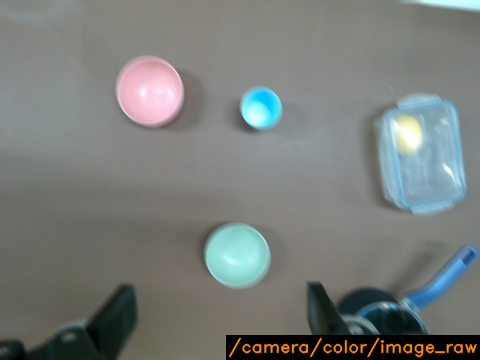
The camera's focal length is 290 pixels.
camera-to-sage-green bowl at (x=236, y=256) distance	25.7 inches
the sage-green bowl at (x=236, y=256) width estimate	5.5 inches
